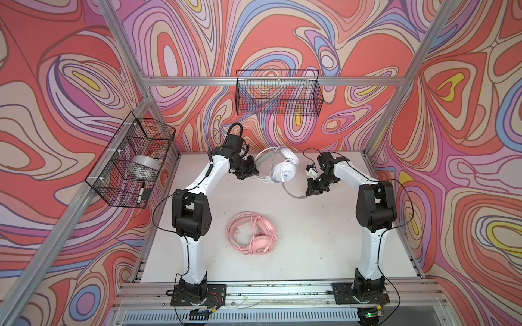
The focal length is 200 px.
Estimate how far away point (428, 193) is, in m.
0.809
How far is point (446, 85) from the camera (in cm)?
74.4
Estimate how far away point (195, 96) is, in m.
1.003
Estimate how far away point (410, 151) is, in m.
0.917
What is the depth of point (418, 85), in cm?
88.0
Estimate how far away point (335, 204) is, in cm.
100.8
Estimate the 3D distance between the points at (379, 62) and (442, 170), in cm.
52.7
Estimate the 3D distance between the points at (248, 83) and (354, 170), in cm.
59.9
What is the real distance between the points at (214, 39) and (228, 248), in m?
0.879
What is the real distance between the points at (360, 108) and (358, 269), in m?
0.808
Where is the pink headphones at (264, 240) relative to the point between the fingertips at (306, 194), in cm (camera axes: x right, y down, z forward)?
-21.2, 15.9, -19.3
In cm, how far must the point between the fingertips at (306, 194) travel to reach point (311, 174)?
10.9
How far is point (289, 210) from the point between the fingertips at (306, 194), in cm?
11.6
